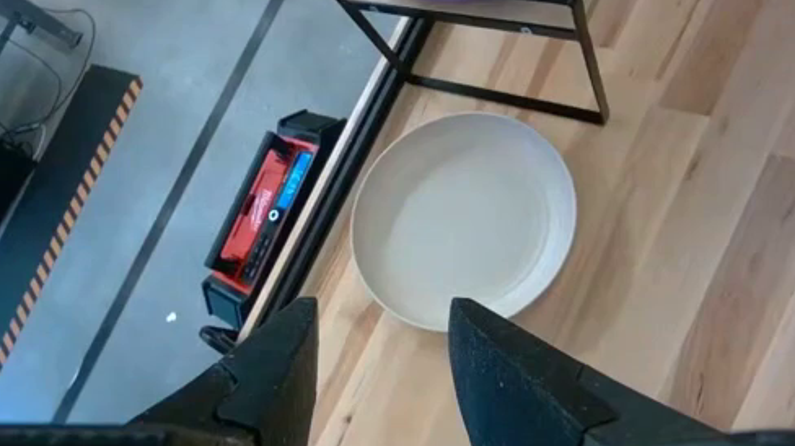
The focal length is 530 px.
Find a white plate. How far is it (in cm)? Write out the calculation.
Position in the image: (466, 204)
Edge pixels: (353, 244), (573, 195)
Size in pixels = sqrt((573 - 353)^2 + (244 - 195)^2) = 225 px
True size: about 19.7 cm
Depth = focal length * true size / size in pixels = 530 * 19.7 / 225 = 46.4 cm
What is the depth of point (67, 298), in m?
2.193
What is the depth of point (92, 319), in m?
2.077
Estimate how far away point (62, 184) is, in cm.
246.6
